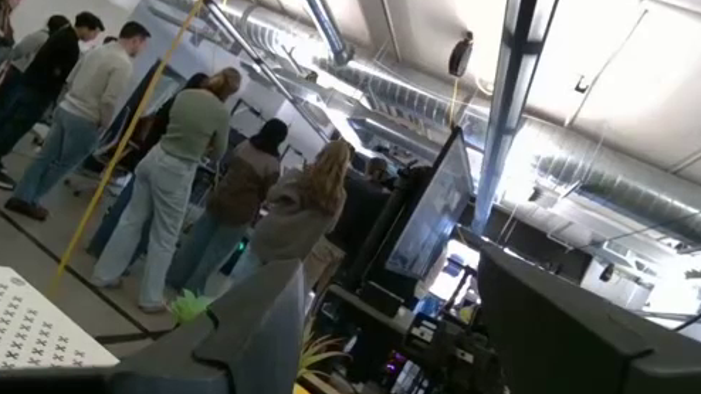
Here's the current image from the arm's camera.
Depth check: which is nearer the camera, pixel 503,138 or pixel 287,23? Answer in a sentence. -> Pixel 503,138 is nearer the lens.
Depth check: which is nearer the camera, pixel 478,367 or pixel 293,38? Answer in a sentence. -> Pixel 478,367 is nearer the lens.
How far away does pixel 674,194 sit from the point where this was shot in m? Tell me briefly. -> Depth: 3.41 m.
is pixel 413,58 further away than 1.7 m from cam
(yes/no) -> yes
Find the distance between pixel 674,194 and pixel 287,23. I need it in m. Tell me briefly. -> Around 3.46 m.
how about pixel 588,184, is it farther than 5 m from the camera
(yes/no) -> no
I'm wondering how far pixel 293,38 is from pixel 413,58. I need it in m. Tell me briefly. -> Around 1.11 m.
